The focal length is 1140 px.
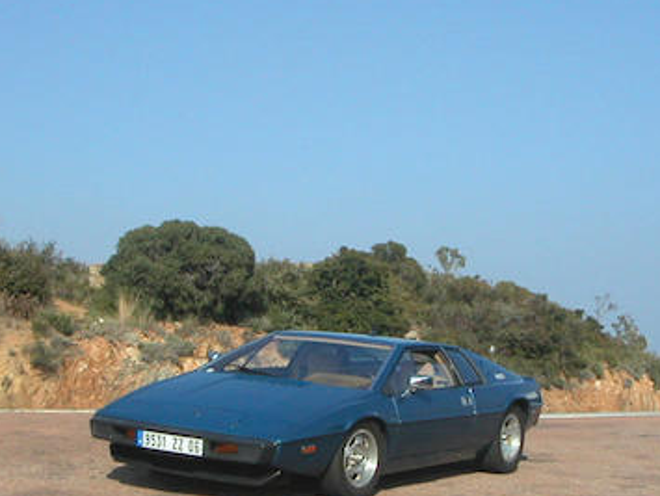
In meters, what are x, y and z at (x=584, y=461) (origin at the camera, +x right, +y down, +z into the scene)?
(2.62, 2.20, 11.78)

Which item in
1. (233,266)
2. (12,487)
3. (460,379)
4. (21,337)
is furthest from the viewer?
(233,266)

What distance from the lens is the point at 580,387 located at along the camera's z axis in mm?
30994

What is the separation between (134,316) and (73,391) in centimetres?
525

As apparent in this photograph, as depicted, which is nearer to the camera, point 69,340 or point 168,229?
point 69,340

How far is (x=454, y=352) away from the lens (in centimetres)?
1062

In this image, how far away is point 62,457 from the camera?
9637mm

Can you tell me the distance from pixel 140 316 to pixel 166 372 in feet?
9.44

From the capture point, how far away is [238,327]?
27.2m

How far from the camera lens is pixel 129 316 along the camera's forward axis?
79.8ft

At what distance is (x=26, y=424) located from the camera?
1184 centimetres

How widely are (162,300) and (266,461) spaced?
747 inches

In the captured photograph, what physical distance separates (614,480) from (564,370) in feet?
71.7

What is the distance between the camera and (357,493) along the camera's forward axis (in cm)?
853

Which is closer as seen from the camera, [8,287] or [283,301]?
[8,287]

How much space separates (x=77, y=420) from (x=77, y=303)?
12807 millimetres

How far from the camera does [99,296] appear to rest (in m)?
25.3

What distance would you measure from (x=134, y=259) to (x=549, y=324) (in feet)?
40.3

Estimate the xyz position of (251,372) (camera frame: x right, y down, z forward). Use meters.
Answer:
(-0.65, 1.04, 9.49)

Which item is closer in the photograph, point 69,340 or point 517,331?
point 69,340

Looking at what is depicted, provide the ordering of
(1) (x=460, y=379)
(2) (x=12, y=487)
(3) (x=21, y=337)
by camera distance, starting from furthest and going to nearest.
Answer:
(3) (x=21, y=337), (1) (x=460, y=379), (2) (x=12, y=487)

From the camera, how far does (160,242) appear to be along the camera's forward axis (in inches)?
1119

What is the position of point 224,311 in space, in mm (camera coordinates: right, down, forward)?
(-2568, 1533, 27547)
